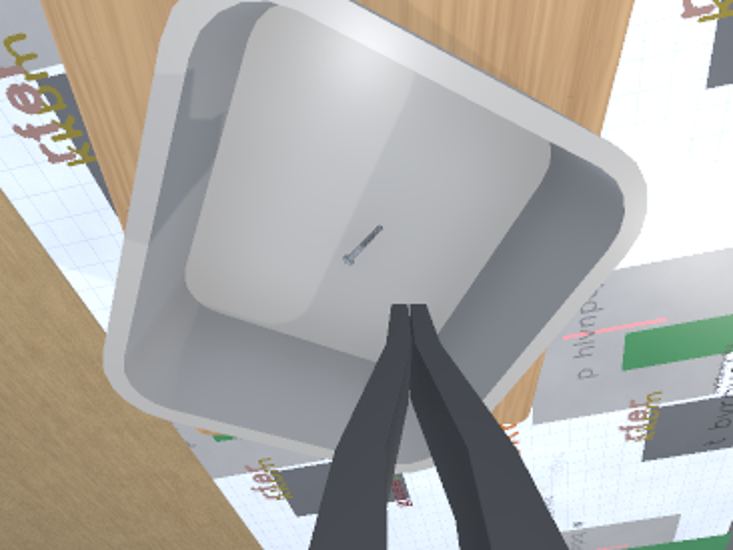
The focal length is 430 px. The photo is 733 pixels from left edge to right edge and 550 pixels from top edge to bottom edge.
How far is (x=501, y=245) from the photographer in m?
0.205

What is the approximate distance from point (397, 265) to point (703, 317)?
0.594ft

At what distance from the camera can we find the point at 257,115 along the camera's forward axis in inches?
6.93

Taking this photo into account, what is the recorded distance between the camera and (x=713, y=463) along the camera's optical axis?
312 mm

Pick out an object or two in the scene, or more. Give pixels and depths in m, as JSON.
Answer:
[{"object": "bin", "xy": [319, 193], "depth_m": 0.194}, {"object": "bolt", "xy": [361, 247], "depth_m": 0.204}]

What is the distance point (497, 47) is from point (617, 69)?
51mm

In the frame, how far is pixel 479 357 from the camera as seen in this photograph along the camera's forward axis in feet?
0.622

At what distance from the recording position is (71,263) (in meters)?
0.219

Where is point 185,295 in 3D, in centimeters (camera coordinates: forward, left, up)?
(21.9, 8.9, -0.9)

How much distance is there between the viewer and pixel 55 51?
16.8 cm

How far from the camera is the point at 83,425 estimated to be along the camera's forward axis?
1465 millimetres

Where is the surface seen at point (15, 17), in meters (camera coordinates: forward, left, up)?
(0.162, 0.127, 0.094)

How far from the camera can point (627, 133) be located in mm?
181
